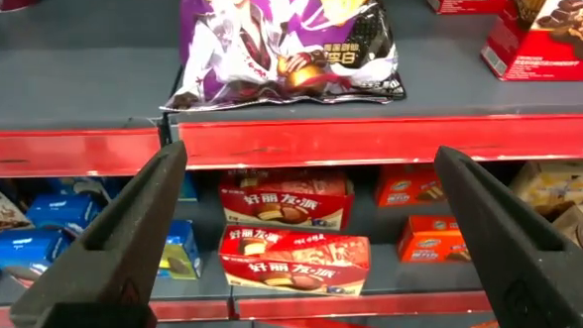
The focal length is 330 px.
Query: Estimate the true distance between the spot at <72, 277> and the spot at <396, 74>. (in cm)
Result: ~24.3 cm.
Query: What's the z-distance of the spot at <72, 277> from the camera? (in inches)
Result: ~2.6 in.
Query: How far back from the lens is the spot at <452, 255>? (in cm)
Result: ~56.8 cm.
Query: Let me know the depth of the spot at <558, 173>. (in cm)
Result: ~56.0 cm.
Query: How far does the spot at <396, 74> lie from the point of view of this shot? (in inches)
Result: ~9.9 in.
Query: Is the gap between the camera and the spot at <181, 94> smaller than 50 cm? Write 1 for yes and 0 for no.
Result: 1
